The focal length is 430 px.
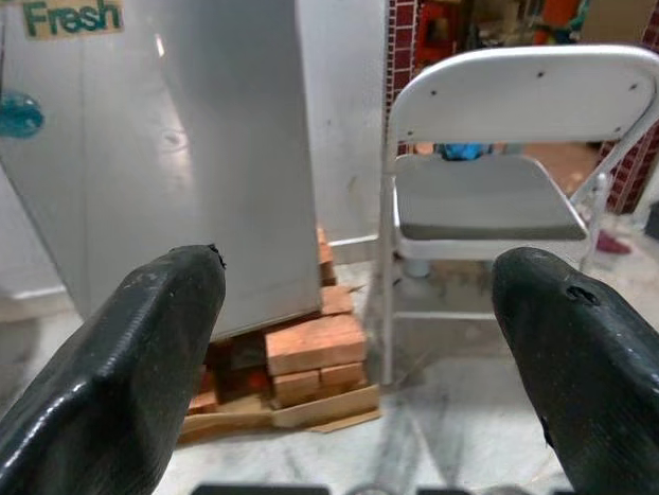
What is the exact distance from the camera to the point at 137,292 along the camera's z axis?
7.2 cm

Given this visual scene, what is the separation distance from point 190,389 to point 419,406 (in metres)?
0.972

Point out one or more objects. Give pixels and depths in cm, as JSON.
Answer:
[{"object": "blue ornament", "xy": [12, 113], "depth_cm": 55.9}]

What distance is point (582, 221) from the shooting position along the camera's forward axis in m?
0.856

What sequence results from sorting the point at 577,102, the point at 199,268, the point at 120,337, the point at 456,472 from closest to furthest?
the point at 120,337, the point at 199,268, the point at 577,102, the point at 456,472

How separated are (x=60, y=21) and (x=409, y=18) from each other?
77.6cm

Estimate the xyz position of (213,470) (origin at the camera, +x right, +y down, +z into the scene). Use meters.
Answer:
(-0.234, 0.449, 0.875)

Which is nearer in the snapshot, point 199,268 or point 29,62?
point 199,268

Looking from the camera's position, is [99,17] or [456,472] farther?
[456,472]

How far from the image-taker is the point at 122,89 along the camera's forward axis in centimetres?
58.2

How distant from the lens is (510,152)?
1.110 metres

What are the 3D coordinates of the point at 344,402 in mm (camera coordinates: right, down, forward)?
(33, 331, 930)

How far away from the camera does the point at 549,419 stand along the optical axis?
80 millimetres

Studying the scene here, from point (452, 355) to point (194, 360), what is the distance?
108.3 centimetres

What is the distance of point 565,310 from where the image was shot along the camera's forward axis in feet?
0.243

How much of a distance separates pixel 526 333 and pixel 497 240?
78.2 cm

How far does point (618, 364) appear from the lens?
62 mm

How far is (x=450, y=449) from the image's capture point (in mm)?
892
